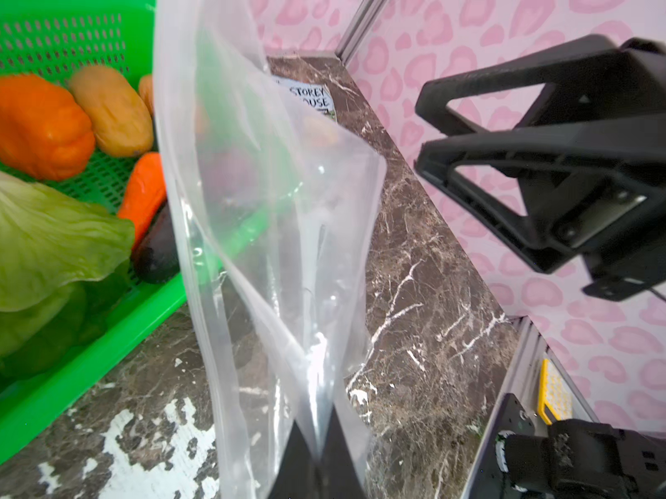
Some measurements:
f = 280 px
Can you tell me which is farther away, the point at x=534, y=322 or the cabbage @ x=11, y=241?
the point at x=534, y=322
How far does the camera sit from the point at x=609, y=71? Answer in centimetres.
13.5 centimetres
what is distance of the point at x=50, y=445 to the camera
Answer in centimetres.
19.5 centimetres
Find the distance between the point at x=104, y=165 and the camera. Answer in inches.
11.0 inches
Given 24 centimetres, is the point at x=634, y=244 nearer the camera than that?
yes
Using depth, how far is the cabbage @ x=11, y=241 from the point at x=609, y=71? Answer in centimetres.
32.2 centimetres
